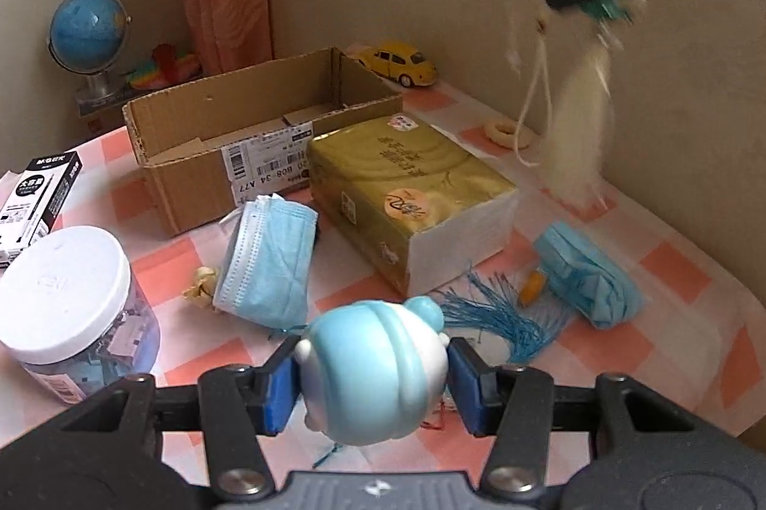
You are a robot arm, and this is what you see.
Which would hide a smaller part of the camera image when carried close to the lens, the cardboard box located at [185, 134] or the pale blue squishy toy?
the pale blue squishy toy
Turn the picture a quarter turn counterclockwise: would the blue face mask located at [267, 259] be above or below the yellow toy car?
below
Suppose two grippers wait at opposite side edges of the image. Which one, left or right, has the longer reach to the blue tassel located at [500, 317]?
left
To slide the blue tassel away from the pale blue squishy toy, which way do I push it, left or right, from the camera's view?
right
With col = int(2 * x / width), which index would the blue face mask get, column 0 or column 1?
column 0
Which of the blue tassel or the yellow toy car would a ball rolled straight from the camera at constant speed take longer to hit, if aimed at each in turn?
the yellow toy car
